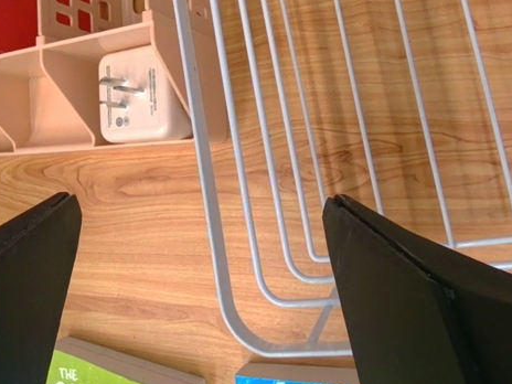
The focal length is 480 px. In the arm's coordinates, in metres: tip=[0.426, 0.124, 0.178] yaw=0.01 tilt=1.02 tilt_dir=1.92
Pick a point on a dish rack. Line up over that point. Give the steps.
Dish rack: at (443, 29)
Where the gripper would land: (327, 187)
Gap right in the image ≈ 0.067 m
Gap up in the image ≈ 0.090 m
Image right, in the arm's axes = (cos(yaw), sin(yaw)) = (cos(0.01), sin(0.01)) = (1.000, 0.010)
Image up, in the arm's axes = (-sin(yaw), cos(yaw)) = (-0.010, 1.000)
Move = gap right × image right + gap up × image up = 0.067 × (1.000, 0.010) + 0.090 × (-0.010, 1.000) = (0.066, 0.091) m
New position = tip + move = (0.426, 0.124) + (0.066, 0.091) = (0.492, 0.215) m
Length of the move = √(0.066² + 0.091²) = 0.112 m
Lined up to begin with (within 0.02 m)? 0.112 ≥ 0.02, so no
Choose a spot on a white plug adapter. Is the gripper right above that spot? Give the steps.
White plug adapter: at (142, 114)
Where the gripper would land: (327, 187)
Gap right in the image ≈ -0.095 m
Gap up in the image ≈ 0.045 m
Image right, in the arm's axes = (cos(yaw), sin(yaw)) = (cos(0.01), sin(0.01)) = (1.000, 0.010)
Image up, in the arm's axes = (-sin(yaw), cos(yaw)) = (-0.010, 1.000)
Move = gap right × image right + gap up × image up = -0.095 × (1.000, 0.010) + 0.045 × (-0.010, 1.000) = (-0.095, 0.044) m
New position = tip + move = (0.426, 0.124) + (-0.095, 0.044) = (0.331, 0.168) m
Length of the move = √((-0.095)² + 0.044²) = 0.105 m
Lined up (within 0.02 m)? 0.105 ≥ 0.02, so no
